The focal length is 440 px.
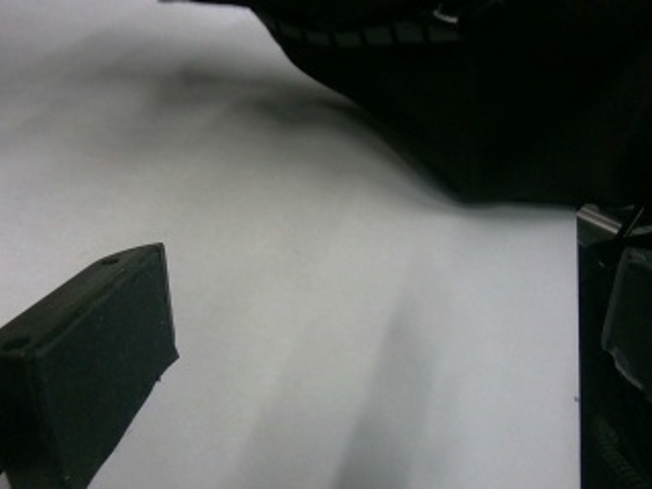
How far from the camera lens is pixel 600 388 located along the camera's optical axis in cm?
17.0

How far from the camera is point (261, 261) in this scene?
0.578 feet

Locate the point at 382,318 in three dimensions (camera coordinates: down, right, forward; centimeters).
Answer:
(2.9, 2.2, 17.0)

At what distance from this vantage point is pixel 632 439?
160 millimetres

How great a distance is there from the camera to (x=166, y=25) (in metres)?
0.267

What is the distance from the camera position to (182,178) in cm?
19.5

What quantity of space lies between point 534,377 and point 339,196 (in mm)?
112

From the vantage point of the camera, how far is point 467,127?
0.192 metres

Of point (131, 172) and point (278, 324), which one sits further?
point (131, 172)

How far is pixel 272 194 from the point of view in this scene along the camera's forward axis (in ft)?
0.654

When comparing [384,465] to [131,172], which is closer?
[384,465]

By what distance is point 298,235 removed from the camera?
0.188 m

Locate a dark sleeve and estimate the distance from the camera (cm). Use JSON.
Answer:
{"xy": [547, 113], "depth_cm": 18.5}

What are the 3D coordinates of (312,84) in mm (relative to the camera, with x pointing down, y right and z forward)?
(-94, -8, 260)

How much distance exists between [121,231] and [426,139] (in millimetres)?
139

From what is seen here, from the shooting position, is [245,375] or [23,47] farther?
[23,47]

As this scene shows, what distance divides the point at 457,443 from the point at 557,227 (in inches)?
5.25

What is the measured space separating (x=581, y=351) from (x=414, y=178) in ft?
0.362
